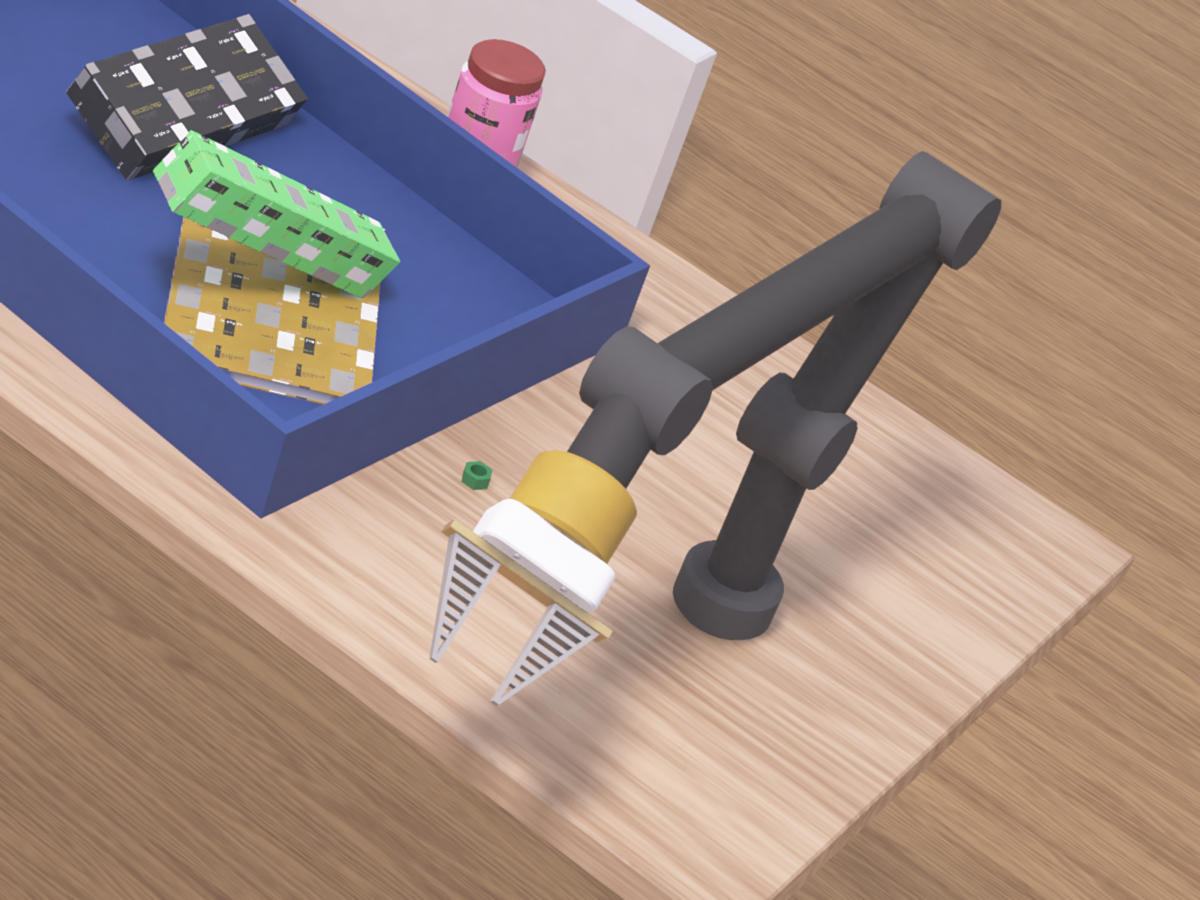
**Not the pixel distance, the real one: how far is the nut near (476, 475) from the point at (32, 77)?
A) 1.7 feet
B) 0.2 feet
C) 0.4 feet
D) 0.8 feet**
A

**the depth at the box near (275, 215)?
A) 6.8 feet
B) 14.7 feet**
A

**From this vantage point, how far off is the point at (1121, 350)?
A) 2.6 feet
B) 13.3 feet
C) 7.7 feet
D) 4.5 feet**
B

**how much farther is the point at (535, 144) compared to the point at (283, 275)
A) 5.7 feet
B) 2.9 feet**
A

